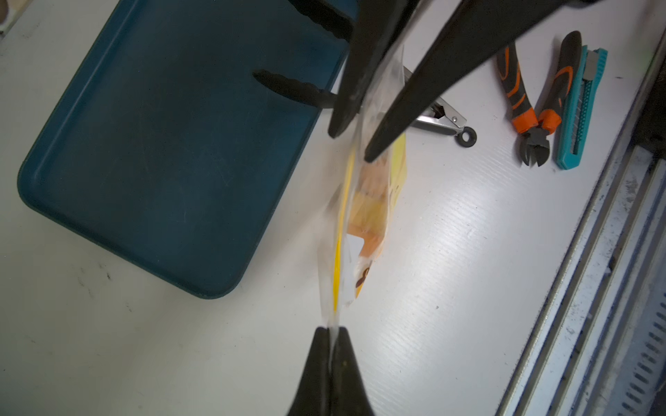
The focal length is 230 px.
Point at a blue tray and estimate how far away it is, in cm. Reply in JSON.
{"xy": [163, 158], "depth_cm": 26.1}
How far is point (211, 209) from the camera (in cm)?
25.6
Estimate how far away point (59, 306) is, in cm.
24.9
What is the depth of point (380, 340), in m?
0.248
